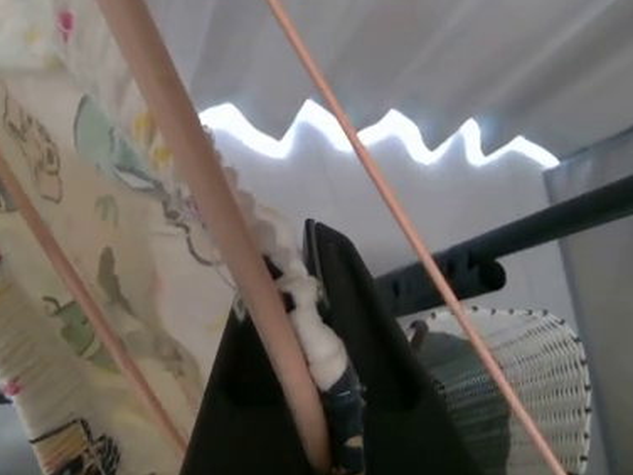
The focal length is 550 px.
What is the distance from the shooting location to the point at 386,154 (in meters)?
1.300

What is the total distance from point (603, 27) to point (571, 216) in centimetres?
83.1

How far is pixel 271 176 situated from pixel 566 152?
0.804 m

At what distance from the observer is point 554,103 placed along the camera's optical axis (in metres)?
1.276

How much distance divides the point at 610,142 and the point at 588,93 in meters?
0.212

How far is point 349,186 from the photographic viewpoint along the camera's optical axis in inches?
48.80

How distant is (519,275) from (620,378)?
31.3 cm

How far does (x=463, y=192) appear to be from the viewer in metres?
1.364

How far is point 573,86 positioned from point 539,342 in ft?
2.015

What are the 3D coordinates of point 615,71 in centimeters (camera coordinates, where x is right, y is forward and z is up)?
(58.0, 115.3, 32.5)

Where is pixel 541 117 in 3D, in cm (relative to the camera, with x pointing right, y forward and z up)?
(51.7, 135.3, 28.0)

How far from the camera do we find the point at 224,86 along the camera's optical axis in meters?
1.161

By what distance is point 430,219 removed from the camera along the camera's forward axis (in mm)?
1309

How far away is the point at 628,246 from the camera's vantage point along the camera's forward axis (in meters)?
1.325

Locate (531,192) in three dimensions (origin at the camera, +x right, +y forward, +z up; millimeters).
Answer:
(533, 1453, 111)

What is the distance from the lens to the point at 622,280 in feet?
4.364

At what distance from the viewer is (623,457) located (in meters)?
1.294

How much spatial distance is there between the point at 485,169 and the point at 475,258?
103.3 centimetres
